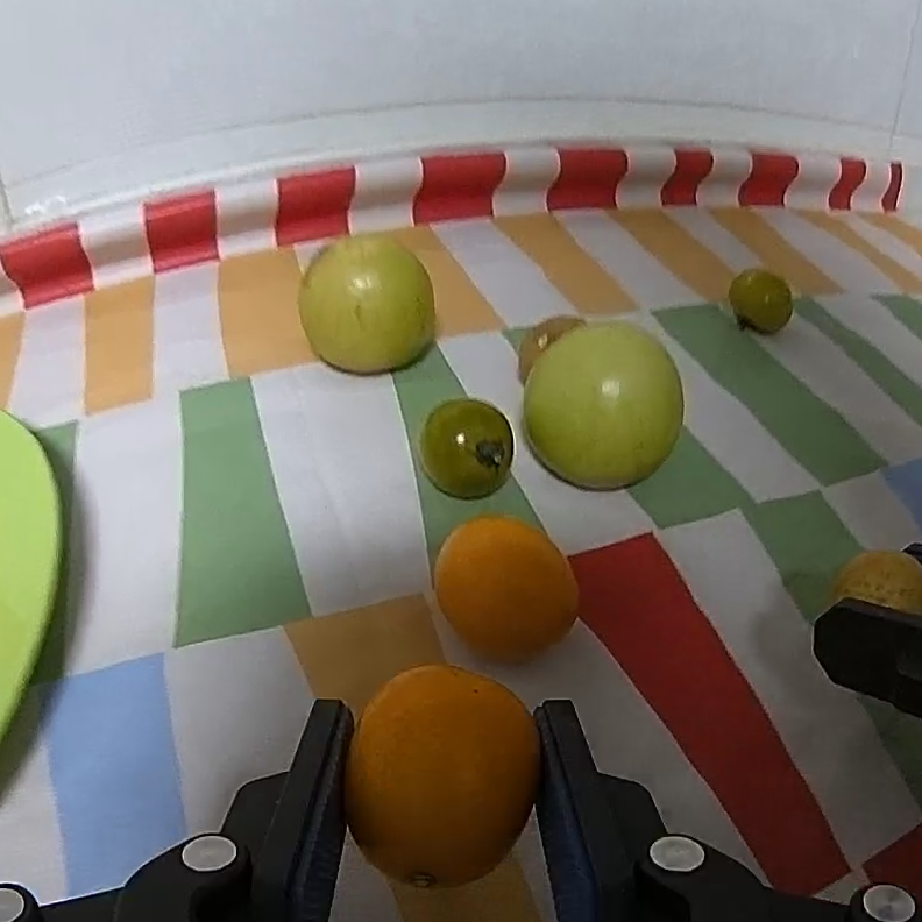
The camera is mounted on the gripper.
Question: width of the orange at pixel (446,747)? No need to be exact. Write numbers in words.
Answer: Three centimetres

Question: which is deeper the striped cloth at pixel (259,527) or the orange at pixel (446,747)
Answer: The striped cloth

